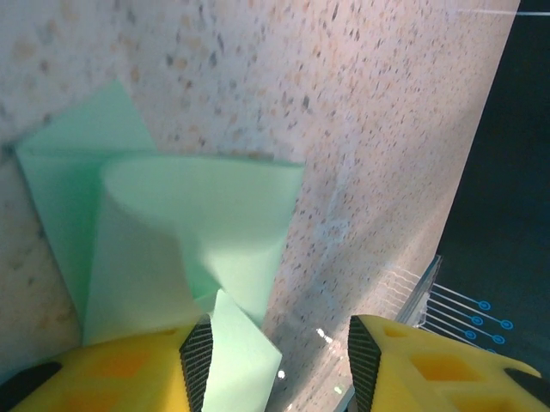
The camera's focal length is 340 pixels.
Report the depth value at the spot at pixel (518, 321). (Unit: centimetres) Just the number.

53.4

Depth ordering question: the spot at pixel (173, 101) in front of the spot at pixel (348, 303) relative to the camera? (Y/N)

Y

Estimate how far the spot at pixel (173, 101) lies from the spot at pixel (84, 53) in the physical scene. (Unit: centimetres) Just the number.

1.8

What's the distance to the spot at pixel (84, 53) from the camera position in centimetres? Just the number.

5.3

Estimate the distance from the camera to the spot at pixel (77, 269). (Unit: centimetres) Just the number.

6.4

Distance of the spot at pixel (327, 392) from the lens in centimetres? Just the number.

26.4

